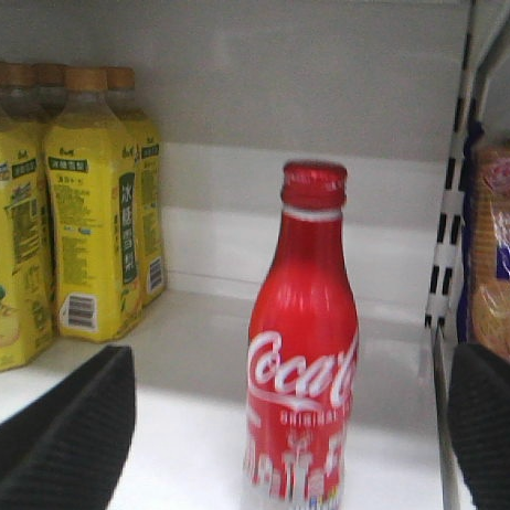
The tall snack pack is placed, relative to the coke, to the left in this shot.
The way the tall snack pack must go, vertically in the frame, to land at the coke is down.
The depth of the tall snack pack relative to the coke, from the camera's perspective: farther.
